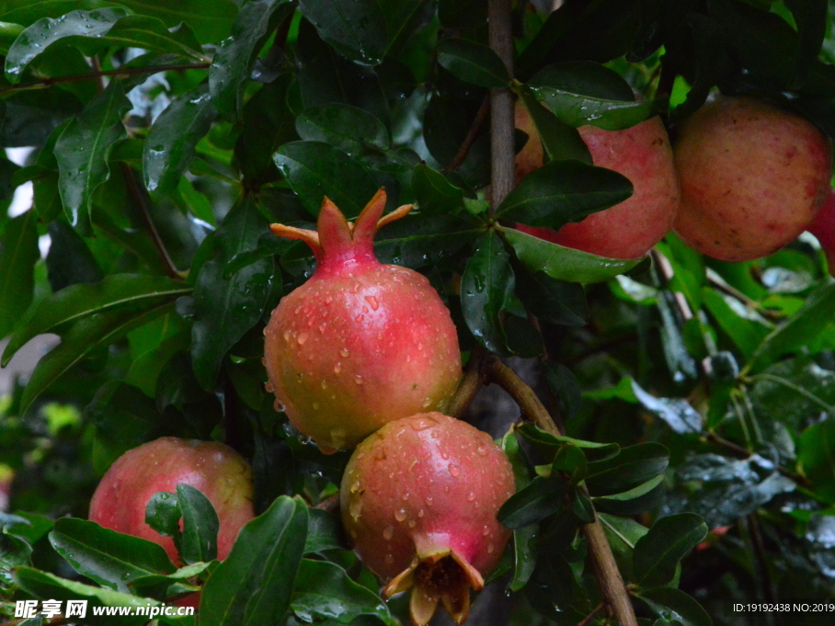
the green leaf located at (98,34) distance to camera: 519 millimetres
Euclidean the pomegranate crown located at (344,233)–the ripe pomegranate located at (357,336): 44 millimetres
Distance (the glossy leaf located at (564,260), the surface at (191,4)): 228 millimetres
distance camera to the surface at (312,74): 537 millimetres
depth reading for the glossy leaf located at (564,260): 472 millimetres
3D distance between the surface at (312,74) and the green leaf located at (98,34): 87 millimetres
lens-to-pomegranate crown located at (344,233) distance: 471 millimetres
the ripe pomegranate located at (357,336) camera range: 448 millimetres
